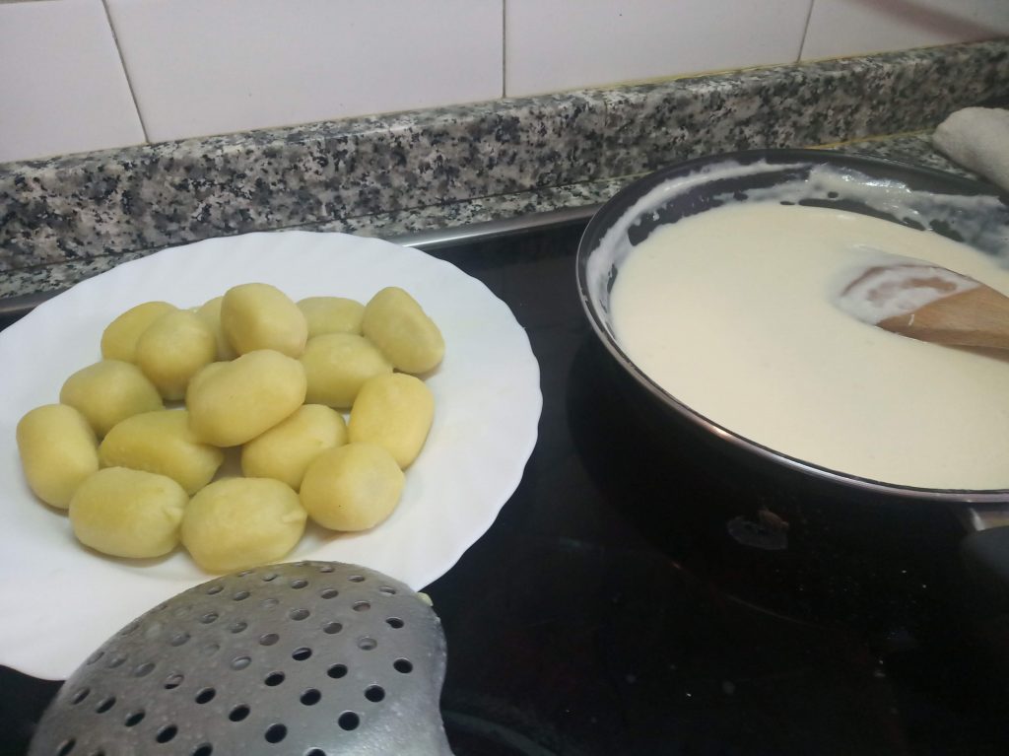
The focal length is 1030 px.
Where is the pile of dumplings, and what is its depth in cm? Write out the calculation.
Location: (238, 408)
Endpoints: (27, 477), (441, 360)
Span in pixels = √((441 - 27)² + (477 - 360)²) = 430 px
Actual span ≈ 18.8 cm
Distance = focal length · actual span / span in pixels = 1030 · 18.8 / 430 = 45.0 cm
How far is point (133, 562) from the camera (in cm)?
42.4
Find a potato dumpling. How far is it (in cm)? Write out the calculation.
Location: (242, 522)
Endpoints: (181, 538), (303, 509)
Span in pixels = √((303 - 181)² + (538 - 509)²) = 125 px
Actual span ≈ 5.1 cm
Distance = focal length · actual span / span in pixels = 1030 · 5.1 / 125 = 42.0 cm
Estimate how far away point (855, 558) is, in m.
0.457
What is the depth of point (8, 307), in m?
0.575
